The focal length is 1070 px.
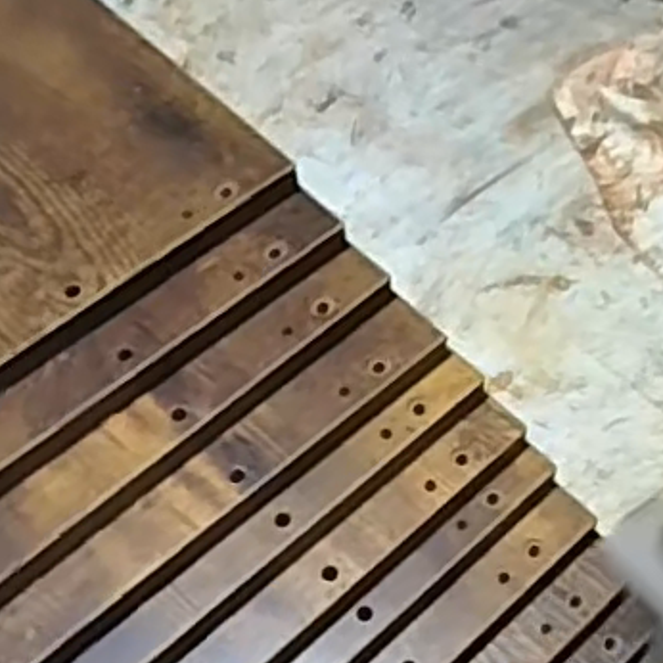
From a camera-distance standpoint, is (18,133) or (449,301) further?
(449,301)

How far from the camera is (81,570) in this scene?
35.0cm

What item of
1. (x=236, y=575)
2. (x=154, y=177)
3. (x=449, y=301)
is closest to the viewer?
(x=236, y=575)

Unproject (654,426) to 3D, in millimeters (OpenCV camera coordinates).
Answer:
(149, 44, 481)

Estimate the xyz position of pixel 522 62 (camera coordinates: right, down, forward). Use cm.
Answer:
(11.2, -15.7, 62.5)

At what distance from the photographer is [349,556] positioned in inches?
14.53

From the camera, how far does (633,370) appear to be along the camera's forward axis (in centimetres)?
49.8

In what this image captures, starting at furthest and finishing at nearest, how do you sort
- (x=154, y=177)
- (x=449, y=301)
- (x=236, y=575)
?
1. (x=449, y=301)
2. (x=154, y=177)
3. (x=236, y=575)

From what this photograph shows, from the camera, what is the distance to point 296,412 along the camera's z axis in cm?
37.7

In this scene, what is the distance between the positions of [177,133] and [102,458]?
4.93 inches

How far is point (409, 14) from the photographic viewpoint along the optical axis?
0.66m

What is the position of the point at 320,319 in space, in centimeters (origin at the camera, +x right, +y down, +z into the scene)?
(-0.3, -0.4, 38.3)

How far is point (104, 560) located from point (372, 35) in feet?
1.32

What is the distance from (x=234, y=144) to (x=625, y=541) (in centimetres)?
20.6

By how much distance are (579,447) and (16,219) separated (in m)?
0.26

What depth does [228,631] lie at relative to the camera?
35.7 centimetres

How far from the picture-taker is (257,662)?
14.02 inches

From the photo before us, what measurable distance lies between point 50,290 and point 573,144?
32.4cm

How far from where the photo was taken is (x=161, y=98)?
1.364 ft

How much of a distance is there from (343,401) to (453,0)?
1.213ft

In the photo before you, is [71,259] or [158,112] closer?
[71,259]

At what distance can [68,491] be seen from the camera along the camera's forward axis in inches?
13.88
